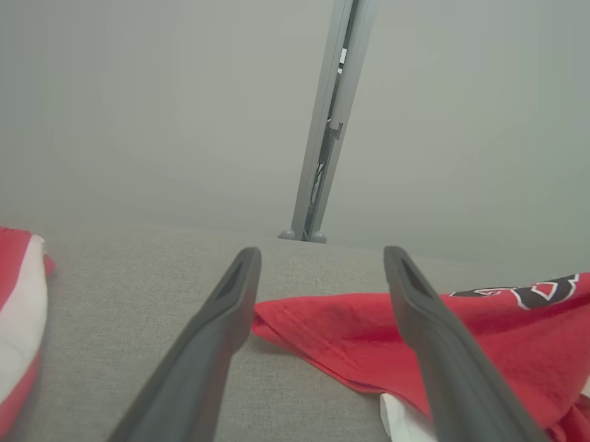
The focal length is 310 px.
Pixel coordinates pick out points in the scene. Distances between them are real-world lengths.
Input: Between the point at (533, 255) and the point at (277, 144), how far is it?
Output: 73.3 centimeters
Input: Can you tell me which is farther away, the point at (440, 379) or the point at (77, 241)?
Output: the point at (77, 241)
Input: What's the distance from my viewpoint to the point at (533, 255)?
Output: 76.6 centimeters
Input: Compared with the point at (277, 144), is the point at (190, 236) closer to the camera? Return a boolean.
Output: true
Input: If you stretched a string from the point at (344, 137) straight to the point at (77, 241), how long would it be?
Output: 49.0 centimeters
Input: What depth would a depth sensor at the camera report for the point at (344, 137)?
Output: 64.7 centimeters
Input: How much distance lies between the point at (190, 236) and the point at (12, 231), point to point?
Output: 16.1 centimeters
